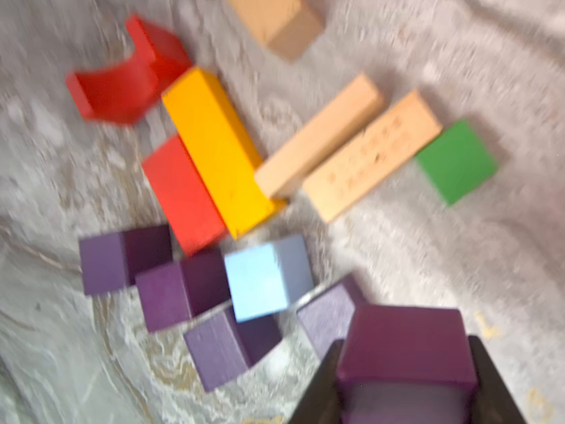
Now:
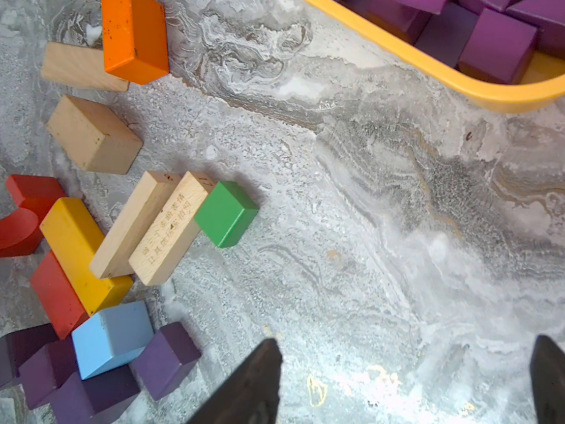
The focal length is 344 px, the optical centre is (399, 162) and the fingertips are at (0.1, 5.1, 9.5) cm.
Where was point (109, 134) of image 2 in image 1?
[301, 3]
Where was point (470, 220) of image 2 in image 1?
out of view
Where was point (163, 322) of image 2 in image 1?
[327, 268]
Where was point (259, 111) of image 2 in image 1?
[516, 39]
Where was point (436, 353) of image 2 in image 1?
out of view
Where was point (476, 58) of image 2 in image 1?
out of view
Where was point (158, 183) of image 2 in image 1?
[377, 97]
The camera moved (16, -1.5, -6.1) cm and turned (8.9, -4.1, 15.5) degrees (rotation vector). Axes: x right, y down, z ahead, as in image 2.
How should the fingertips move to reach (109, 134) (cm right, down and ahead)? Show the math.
Same point in image 1: (301, 3)
Lens distortion: small
Corrected for the turn = (301, 3) rotated by (-8.9, 4.1, -15.5) degrees = (302, 92)
Shift in x = 302 - 109 = 193 px
Pixels from centre = 302 - 399 = -97 px
Depth = (focal length * move right - pixels from centre * move ahead) / shift = (344 * 16 - (-97) * (-6.1)) / 193 = (5504 - 591.7) / 193 = 4912.3 / 193 = 25.5 cm
Right of the camera: about -21.6 cm
Down from the camera: about -1.9 cm
From the fingertips = (right, down, depth) - fingertips = (-21.6, -1.9, 25.5) - (0.1, 5.1, 9.5) = (-21.7, -7.0, 16.0) cm
Would the fingertips close on that exact spot? no
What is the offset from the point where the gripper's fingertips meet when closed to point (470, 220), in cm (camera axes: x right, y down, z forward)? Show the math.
Same point in image 1: out of view, so can't triangulate
Depth by eye: about 19.4 cm
Right of the camera: about 4.0 cm
Down from the camera: about 3.1 cm
From the fingertips = (right, down, depth) - fingertips = (4.0, 3.1, 19.4) - (0.1, 5.1, 9.5) = (3.9, -2.0, 9.9) cm
Would the fingertips close on that exact spot? no
